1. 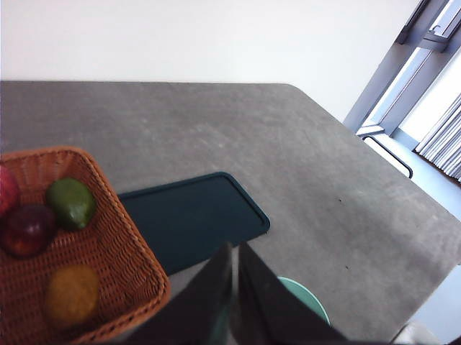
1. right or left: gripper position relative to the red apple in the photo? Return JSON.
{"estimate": "right"}
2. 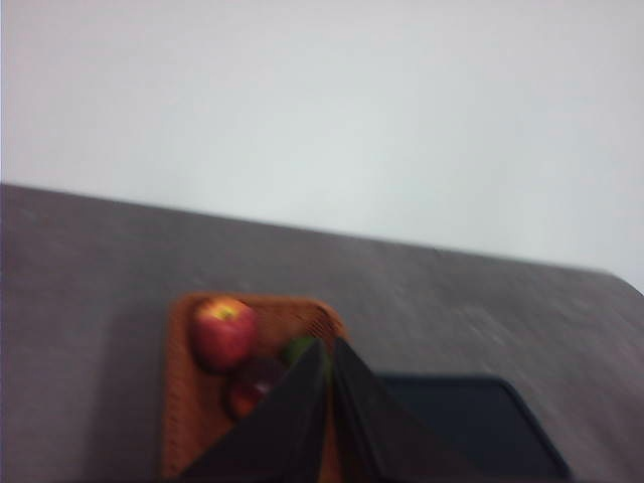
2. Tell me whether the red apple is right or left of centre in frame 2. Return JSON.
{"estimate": "left"}
